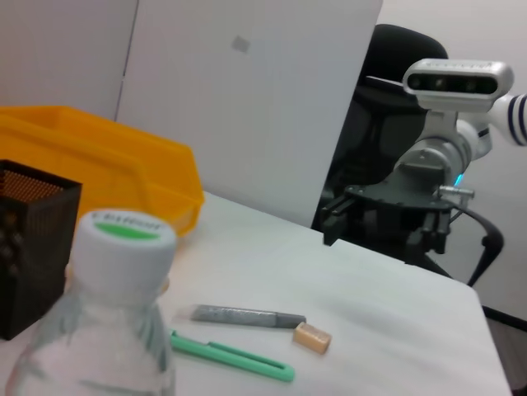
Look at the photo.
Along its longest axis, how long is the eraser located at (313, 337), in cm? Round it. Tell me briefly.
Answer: The length of the eraser located at (313, 337) is about 3 cm.
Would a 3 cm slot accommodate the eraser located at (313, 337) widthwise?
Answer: Yes.
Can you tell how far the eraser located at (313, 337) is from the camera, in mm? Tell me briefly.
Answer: Along the camera's viewing axis, the eraser located at (313, 337) is 466 mm out.
